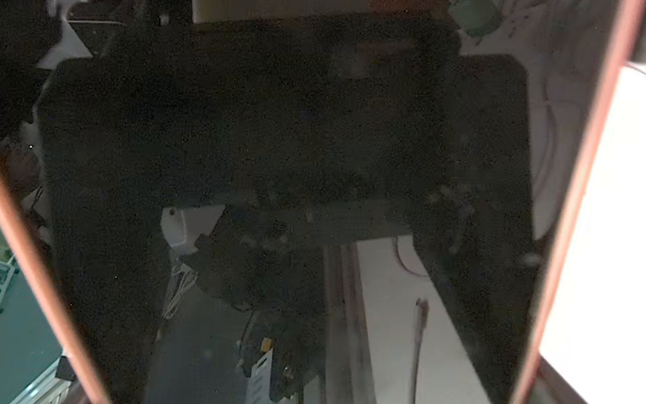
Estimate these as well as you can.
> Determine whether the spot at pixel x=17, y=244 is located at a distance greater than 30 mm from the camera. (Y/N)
Y
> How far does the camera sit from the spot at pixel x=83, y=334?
69 mm or so.
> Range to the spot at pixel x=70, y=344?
It's about 68 mm away.
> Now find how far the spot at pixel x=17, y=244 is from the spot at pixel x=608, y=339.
Looks like 282 mm.
